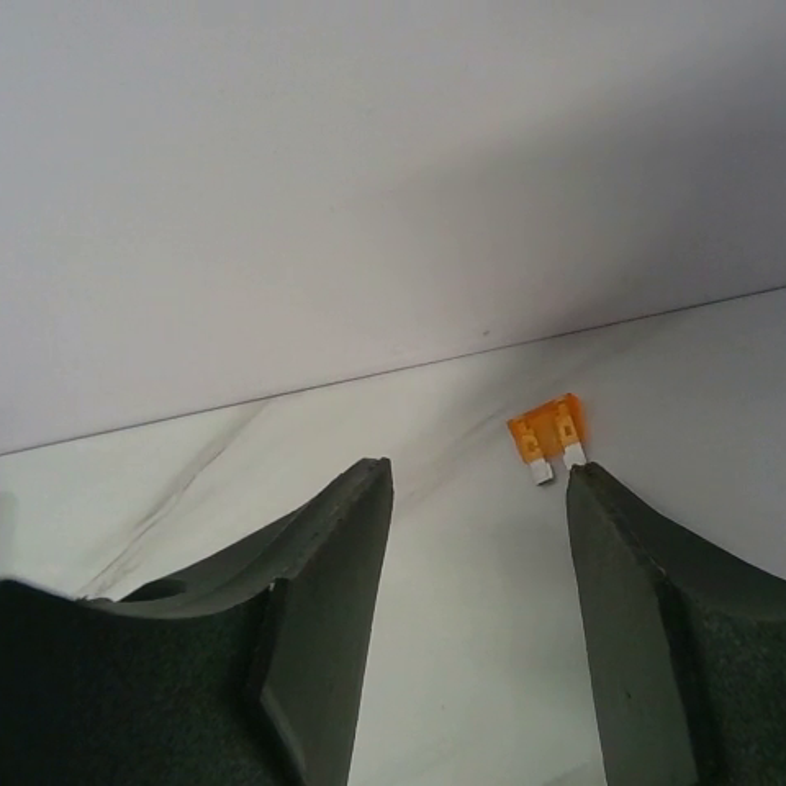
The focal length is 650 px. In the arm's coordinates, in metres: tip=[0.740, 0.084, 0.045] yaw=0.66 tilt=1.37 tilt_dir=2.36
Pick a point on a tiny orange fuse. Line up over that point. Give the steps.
Tiny orange fuse: pixel (546, 433)
Going straight down, the gripper lands at: (511, 498)
Offset right in the image ≈ 0.011 m
Offset up in the image ≈ 0.016 m
Image right, in the arm's axes = (cos(yaw), sin(yaw)) = (cos(0.66), sin(0.66)) = (0.790, 0.613)
Image up, in the arm's axes = (-sin(yaw), cos(yaw)) = (-0.613, 0.790)
Move = offset right * image right + offset up * image up = 0.011 * (0.790, 0.613) + 0.016 * (-0.613, 0.790) = (-0.001, 0.019) m
Target = tip + move = (0.740, 0.084) + (-0.001, 0.019) = (0.739, 0.103) m
Distance to move = sqrt((-0.001)^2 + 0.019^2) = 0.019 m
Lined up before moving (within 0.02 m)? 0.019 < 0.02, so yes
